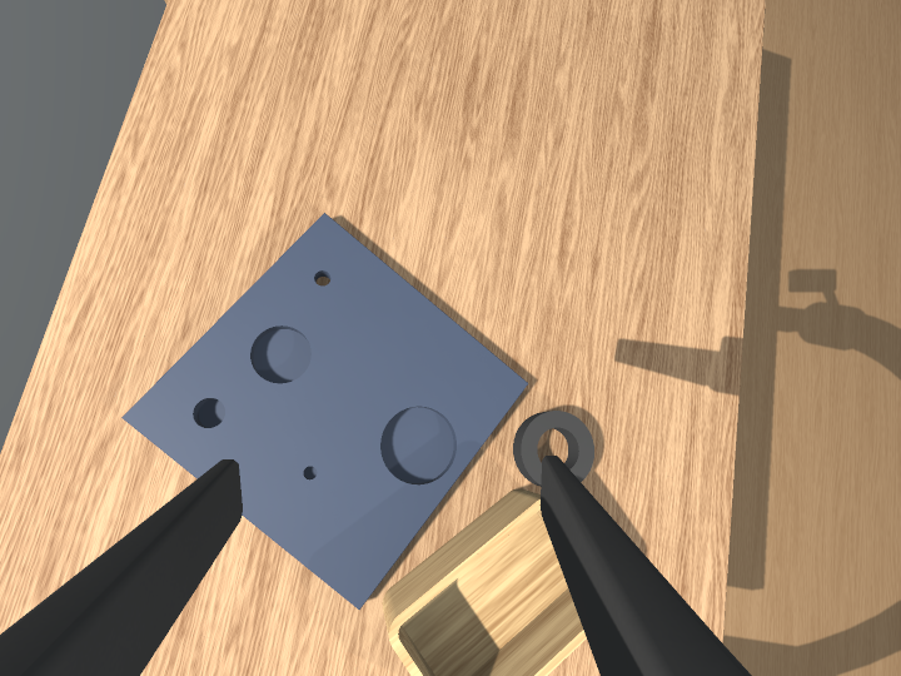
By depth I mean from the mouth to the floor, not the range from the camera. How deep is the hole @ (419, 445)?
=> 1.1 centimetres
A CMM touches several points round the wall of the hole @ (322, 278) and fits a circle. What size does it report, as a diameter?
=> 1.1 centimetres
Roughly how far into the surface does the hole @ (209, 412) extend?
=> 1.3 centimetres
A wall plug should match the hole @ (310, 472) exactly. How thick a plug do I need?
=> 0.9 centimetres
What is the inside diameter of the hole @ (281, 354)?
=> 4.0 centimetres
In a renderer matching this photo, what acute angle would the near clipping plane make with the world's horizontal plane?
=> 15°
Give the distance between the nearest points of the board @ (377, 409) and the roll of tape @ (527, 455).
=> 1.7 centimetres
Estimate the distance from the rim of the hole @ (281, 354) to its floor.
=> 1.1 centimetres
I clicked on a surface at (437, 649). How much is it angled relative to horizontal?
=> 0°
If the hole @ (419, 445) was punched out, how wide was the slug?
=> 5.3 centimetres
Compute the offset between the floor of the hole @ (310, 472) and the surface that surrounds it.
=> 0.7 centimetres
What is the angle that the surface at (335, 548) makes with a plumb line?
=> 90°
